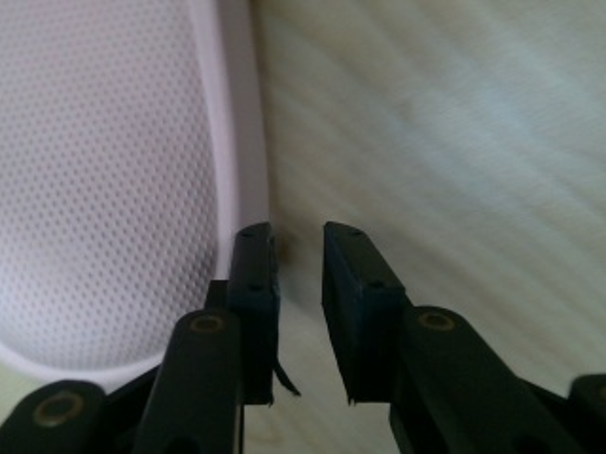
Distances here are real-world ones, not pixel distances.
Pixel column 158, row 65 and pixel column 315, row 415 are 10.9 cm apart.
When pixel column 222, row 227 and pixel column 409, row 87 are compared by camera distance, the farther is pixel column 409, row 87.
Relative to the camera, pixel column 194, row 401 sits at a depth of 5.2 cm.
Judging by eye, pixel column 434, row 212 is 12.6 cm from the camera.
